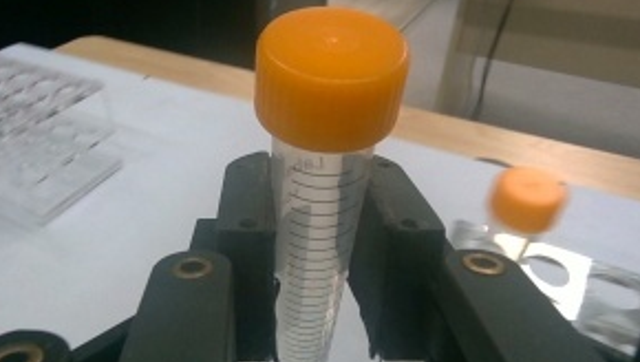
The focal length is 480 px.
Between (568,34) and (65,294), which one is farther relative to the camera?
(568,34)

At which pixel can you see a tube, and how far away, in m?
(316, 254), 0.087 m

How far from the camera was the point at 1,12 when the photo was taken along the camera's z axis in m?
1.070

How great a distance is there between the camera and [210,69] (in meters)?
0.564

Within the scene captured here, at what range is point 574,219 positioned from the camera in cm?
34.6

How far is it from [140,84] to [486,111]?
65.40 inches

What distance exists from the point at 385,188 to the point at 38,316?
24.4cm

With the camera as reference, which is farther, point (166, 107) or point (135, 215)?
point (166, 107)

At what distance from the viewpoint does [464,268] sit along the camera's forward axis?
0.243 feet

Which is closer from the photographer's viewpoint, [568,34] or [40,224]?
[40,224]

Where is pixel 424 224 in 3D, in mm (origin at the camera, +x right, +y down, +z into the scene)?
(17, 7, 79)

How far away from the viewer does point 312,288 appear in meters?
0.094

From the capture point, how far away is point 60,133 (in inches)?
13.37

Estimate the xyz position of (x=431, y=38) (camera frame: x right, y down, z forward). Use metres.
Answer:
(0.567, -0.732, 2.561)

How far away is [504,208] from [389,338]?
0.281 ft

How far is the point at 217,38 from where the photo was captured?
1.506 m

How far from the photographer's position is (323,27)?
0.223 ft

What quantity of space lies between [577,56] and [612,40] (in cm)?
8.4
